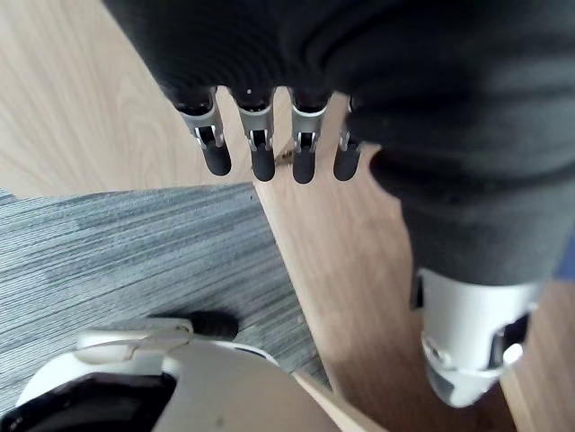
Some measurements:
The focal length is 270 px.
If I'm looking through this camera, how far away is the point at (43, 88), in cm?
23.5 centimetres or so.
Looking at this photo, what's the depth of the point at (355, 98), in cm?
Estimated at 6.0 centimetres.
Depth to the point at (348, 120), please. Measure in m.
Close to 0.067 metres.
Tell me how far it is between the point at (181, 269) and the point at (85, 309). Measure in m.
Straight line: 0.176 metres.
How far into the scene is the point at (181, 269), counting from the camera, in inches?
Estimated at 23.2 inches.
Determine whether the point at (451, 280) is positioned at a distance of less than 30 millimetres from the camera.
no
